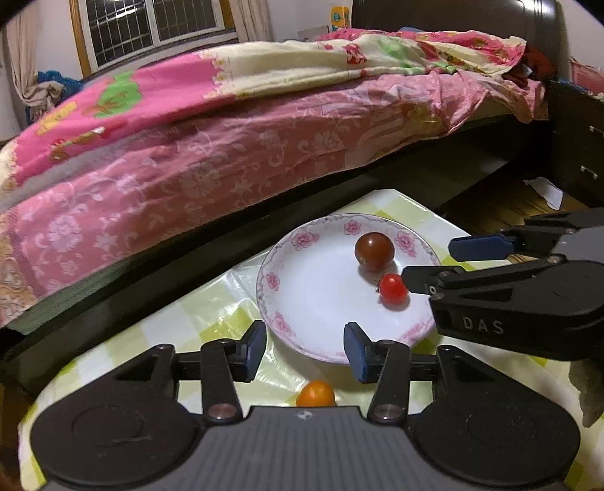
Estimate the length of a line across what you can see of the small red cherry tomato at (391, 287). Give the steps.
Physical size ≈ 3.0 cm
Opposite edges: (385, 274), (399, 303)
Size in the image = √((399 − 385)² + (303 − 274)²) = 32 px
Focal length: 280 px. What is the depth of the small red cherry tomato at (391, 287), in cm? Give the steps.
Distance from the camera = focal length × physical size / size in the image = 280 × 3.0 / 32 = 26.2 cm
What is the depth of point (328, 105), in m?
0.321
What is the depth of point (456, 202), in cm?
84.6
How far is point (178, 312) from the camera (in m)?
0.290
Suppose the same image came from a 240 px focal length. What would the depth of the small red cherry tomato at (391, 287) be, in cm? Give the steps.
Distance from the camera = focal length × physical size / size in the image = 240 × 3.0 / 32 = 22.5 cm
